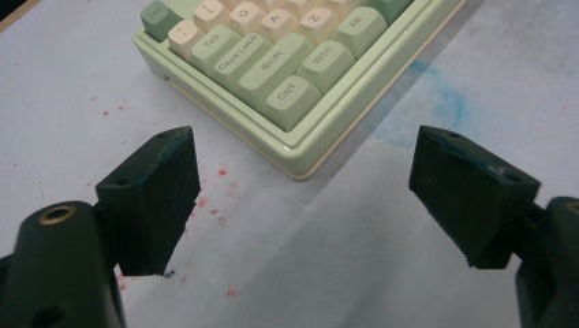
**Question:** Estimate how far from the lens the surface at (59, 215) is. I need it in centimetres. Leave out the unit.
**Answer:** 7

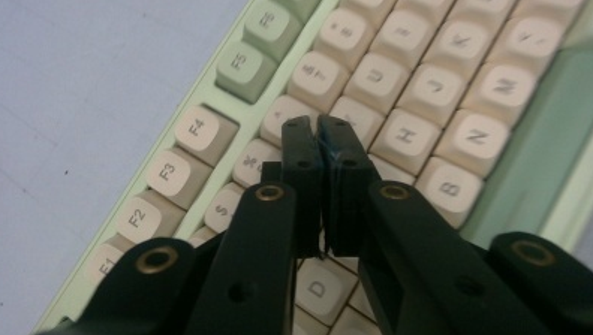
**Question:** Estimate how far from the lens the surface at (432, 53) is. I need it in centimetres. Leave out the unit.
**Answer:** 11

